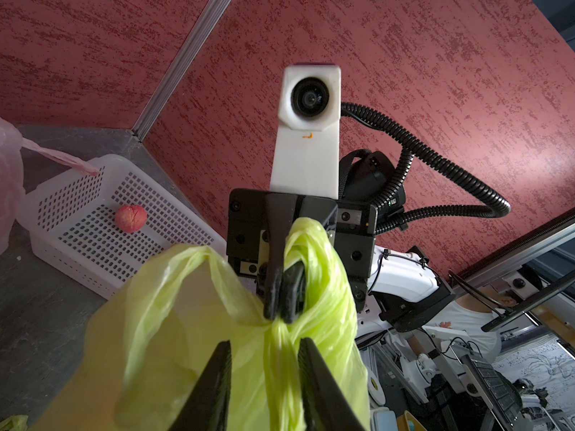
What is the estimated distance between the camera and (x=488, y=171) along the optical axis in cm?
66.8

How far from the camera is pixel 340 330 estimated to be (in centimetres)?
10.4

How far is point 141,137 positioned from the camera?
0.819m

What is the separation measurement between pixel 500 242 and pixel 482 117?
12.32 inches

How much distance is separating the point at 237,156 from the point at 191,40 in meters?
0.345

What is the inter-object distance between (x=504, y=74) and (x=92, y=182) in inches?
37.29

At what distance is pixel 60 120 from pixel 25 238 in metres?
0.350

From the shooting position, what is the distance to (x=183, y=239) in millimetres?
600

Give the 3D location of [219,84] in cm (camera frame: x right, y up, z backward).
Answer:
(-21.8, 38.4, -74.1)

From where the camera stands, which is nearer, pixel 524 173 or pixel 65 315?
pixel 65 315

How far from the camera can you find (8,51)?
1.275 ft

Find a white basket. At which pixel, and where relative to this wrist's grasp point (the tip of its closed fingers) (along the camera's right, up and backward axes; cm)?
(72,179), offset (-37.4, 11.1, -30.1)

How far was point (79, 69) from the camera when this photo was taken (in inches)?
20.04

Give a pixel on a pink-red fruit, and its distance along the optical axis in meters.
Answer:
(130, 218), 0.498 meters

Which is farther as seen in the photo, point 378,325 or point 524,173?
point 524,173

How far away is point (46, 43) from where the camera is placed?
1.391 feet

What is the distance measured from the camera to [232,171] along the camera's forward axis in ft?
2.641

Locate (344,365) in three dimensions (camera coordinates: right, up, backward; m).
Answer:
(0.023, -0.059, -0.105)

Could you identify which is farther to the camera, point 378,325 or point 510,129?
point 510,129
